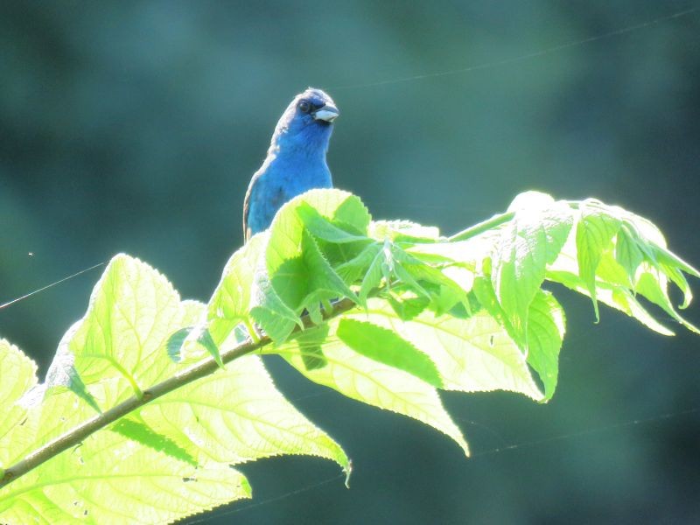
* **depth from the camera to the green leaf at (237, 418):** 89.8 cm.
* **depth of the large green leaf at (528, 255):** 77.3 cm.
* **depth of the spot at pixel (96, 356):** 85.3 cm.
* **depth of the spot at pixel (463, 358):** 88.9 cm.
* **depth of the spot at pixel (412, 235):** 82.3 cm.
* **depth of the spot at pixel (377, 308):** 87.9 cm.
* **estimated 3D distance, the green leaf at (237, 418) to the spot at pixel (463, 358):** 11.6 cm.
